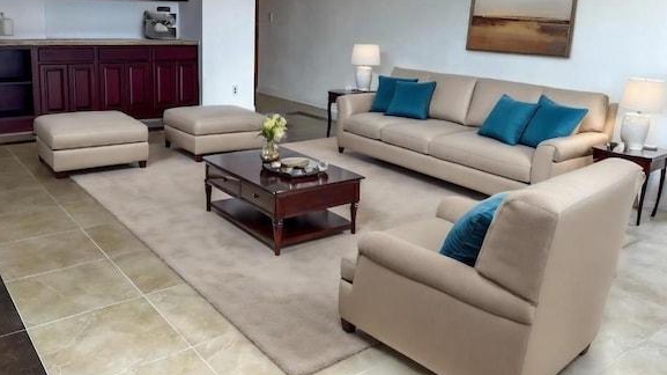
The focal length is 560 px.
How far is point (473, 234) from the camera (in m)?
1.998
